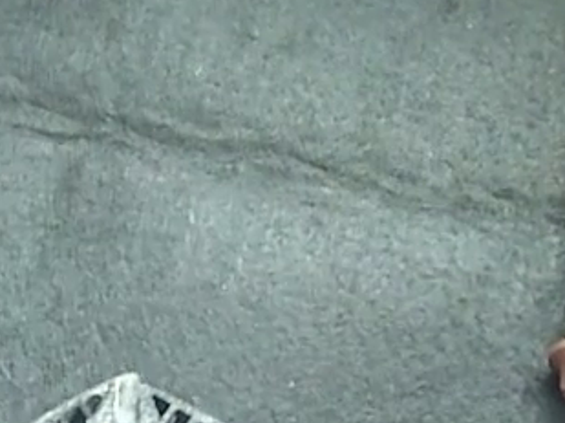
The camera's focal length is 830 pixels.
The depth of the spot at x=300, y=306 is 176 mm.
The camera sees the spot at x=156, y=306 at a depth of 173 mm.
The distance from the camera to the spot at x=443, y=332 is 177 mm.
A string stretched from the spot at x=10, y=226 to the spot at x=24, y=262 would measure 10 mm.
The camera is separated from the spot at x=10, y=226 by 178 mm.
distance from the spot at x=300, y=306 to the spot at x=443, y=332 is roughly 30 mm
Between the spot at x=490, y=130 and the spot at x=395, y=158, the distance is 24 mm.
